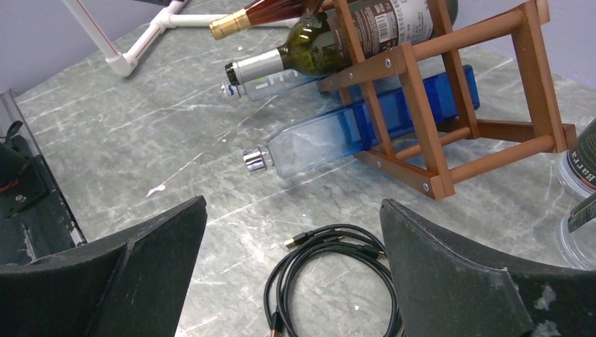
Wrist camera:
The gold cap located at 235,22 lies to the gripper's left.
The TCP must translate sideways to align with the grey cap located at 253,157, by 5.8cm left.
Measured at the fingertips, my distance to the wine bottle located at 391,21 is 29.9cm.
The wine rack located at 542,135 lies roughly 24.0cm from the fingertips.
